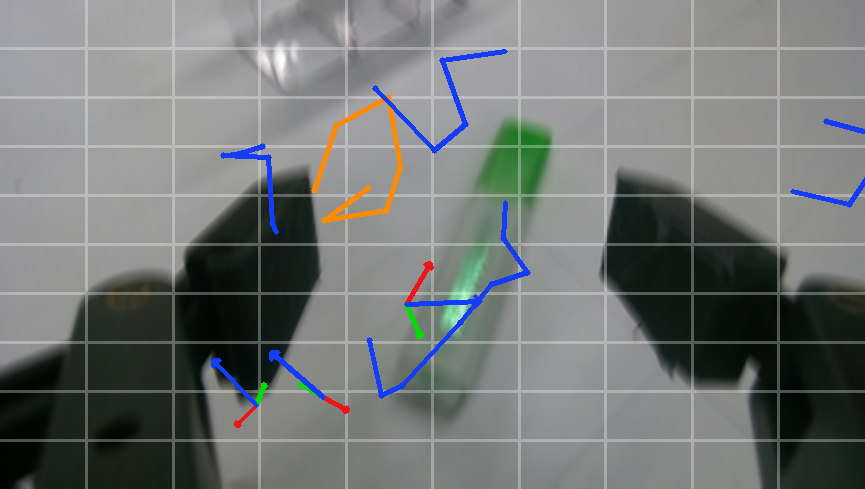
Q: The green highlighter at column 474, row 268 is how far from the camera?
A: Somewhere near 158 mm.
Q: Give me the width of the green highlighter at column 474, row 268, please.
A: 26 mm or so.
